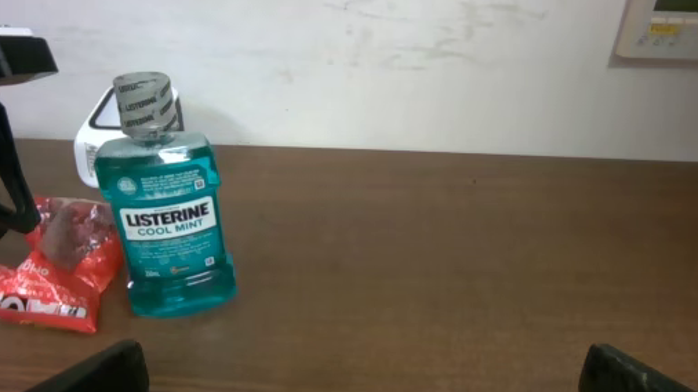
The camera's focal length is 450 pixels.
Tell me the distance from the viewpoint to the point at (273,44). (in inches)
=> approx. 22.5 in
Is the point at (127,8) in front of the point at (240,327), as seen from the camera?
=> nope
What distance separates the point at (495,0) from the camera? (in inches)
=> approx. 21.1 in
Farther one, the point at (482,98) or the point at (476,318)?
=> the point at (482,98)
